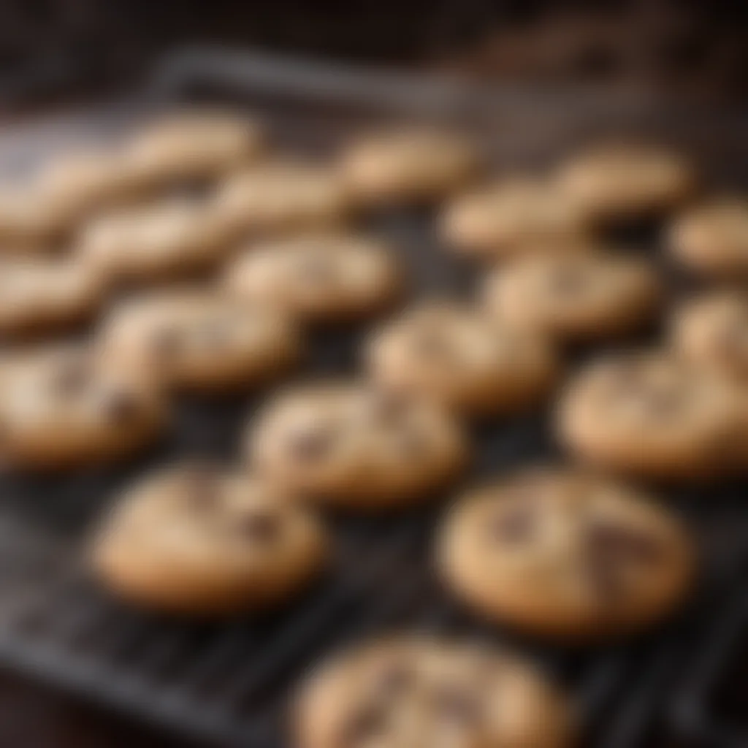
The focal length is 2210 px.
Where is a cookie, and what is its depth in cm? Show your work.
Location: (566, 556)
Endpoints: (440, 540), (692, 570)
Span in pixels = sqrt((692 - 440)^2 + (570 - 540)^2) = 254 px
Physical span: about 7.3 cm
Distance from the camera = focal length * physical span / span in pixels = 2210 * 7.3 / 254 = 63.5 cm
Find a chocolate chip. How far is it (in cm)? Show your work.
Location: (623, 543)
Endpoints: (587, 535), (662, 552)
Span in pixels = sqrt((662 - 587)^2 + (552 - 535)^2) = 77 px
Physical span: about 2.2 cm
Distance from the camera = focal length * physical span / span in pixels = 2210 * 2.2 / 77 = 63.1 cm
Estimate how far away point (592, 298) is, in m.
0.823
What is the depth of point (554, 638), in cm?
62.7
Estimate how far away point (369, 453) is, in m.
0.695
